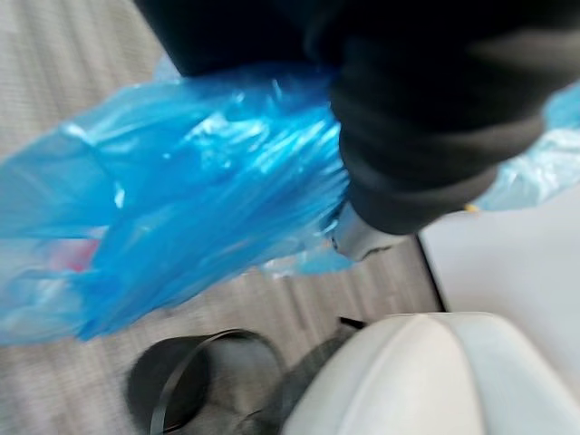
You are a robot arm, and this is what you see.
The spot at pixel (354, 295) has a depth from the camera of 1.23 meters.
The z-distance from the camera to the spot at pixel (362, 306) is 1.26 meters.
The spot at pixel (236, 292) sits 0.77 meters from the camera.
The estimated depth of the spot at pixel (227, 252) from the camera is 0.12 meters.
